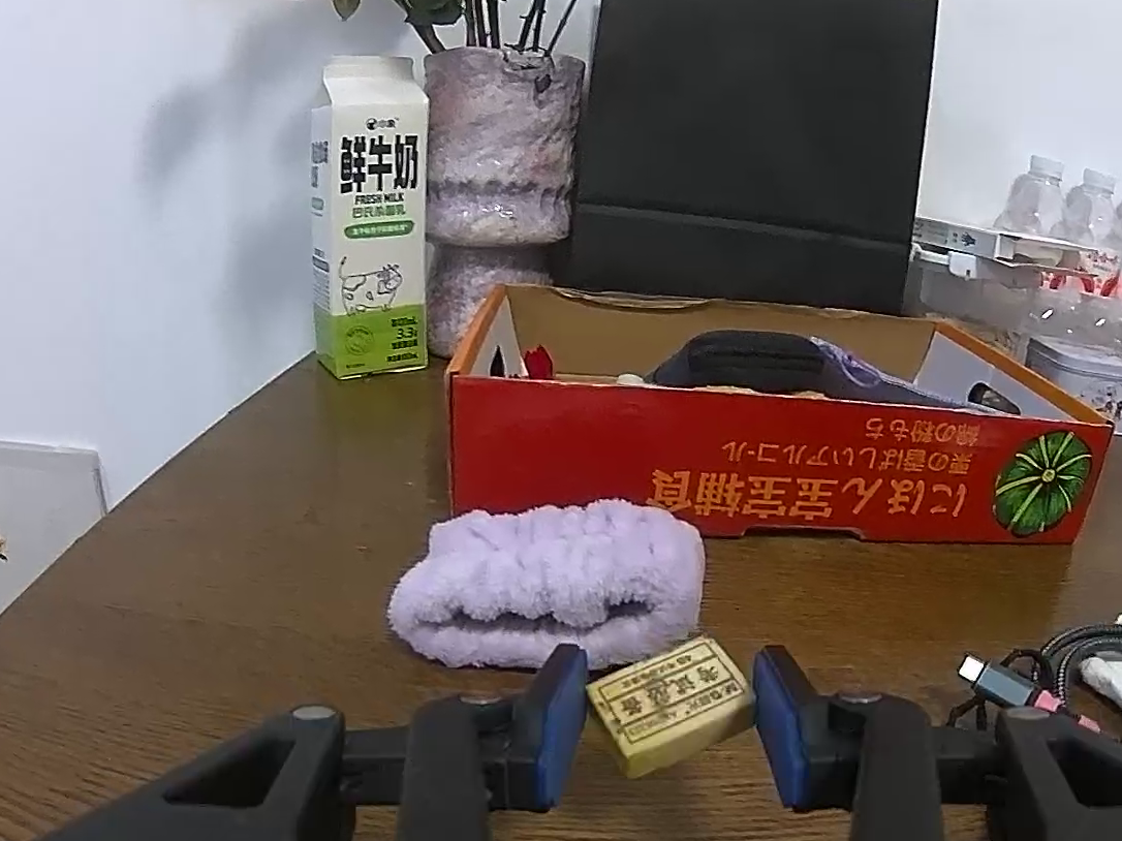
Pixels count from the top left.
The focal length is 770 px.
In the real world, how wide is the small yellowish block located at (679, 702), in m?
0.027m.

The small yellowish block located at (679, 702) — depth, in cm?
13.8cm.

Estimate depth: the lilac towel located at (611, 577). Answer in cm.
23.2cm.

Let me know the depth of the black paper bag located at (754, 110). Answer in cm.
51.5cm.

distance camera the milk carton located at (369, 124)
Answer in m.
0.454m.

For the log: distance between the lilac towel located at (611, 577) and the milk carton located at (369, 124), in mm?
394mm.

